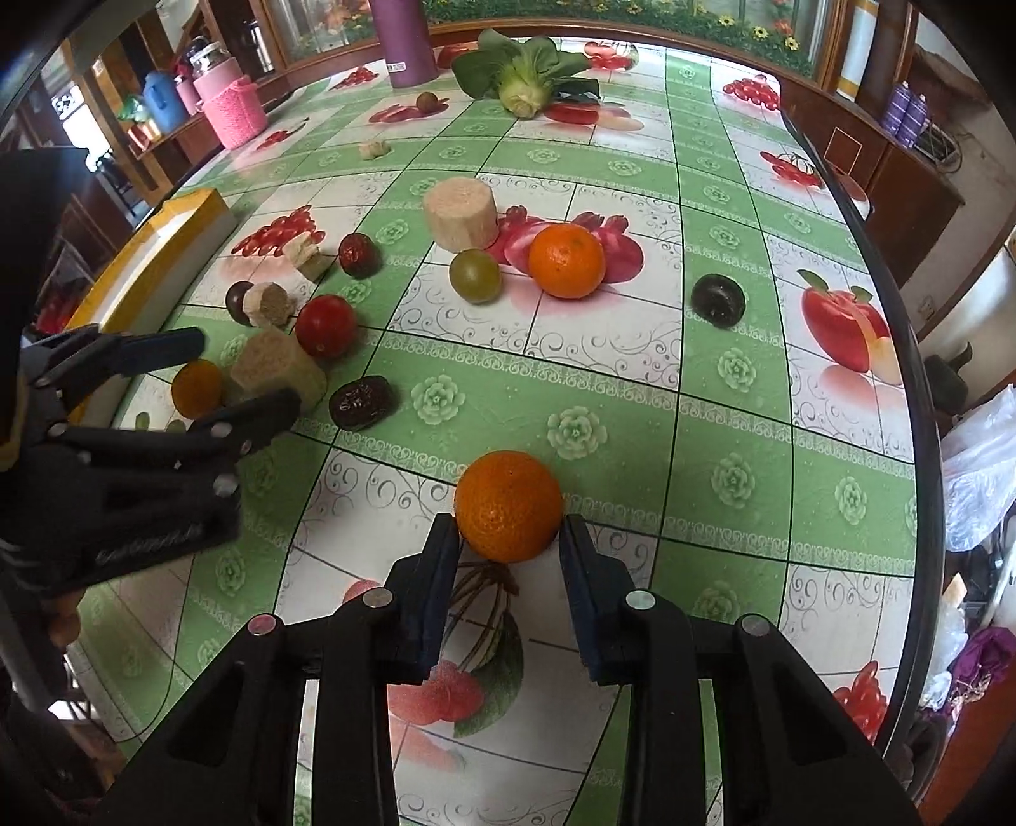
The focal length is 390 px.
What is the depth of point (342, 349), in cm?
16.3
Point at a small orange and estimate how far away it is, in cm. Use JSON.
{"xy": [508, 506], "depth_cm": 10.8}
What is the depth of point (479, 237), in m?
0.183
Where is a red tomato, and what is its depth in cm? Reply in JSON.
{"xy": [326, 326], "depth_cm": 15.4}
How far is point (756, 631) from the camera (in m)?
0.061
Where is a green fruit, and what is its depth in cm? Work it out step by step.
Pixel: (475, 275)
Edges: (450, 282), (501, 272)
Size in the image = sqrt((501 - 450)**2 + (282 - 272)**2) = 52 px
Real size ~ 2.3 cm
Depth = focal length * real size / size in the image = 390 * 2.3 / 52 = 17.2 cm
